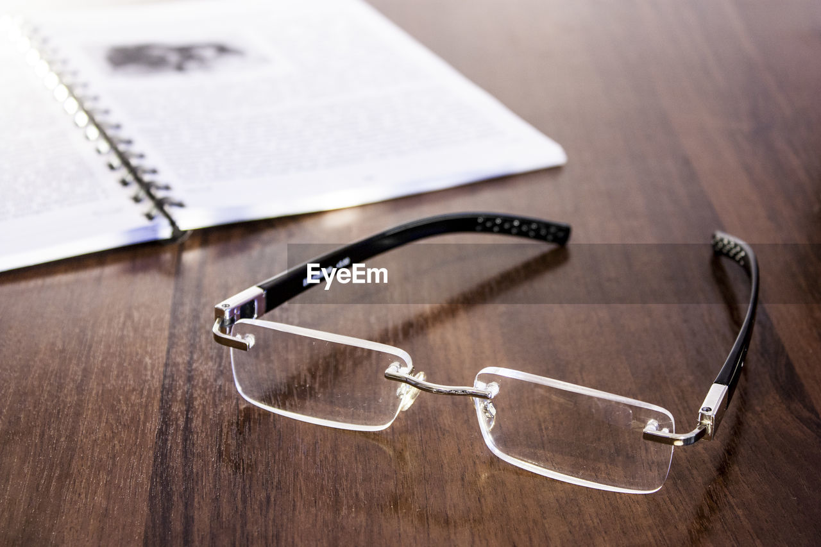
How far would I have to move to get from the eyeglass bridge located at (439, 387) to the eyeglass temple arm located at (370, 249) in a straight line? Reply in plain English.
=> I get 0.064 m.
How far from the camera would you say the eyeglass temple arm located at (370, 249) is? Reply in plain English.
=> I'd say 0.306 m.
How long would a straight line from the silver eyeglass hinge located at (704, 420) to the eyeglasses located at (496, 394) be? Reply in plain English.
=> It comes to 0.046 m.
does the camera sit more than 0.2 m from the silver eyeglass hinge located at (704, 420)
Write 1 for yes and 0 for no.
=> 1
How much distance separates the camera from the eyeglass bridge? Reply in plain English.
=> The camera is 0.254 m from the eyeglass bridge.
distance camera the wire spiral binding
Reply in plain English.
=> Estimated at 0.340 m.
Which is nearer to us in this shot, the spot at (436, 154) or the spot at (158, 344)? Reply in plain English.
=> The spot at (158, 344) is nearer.
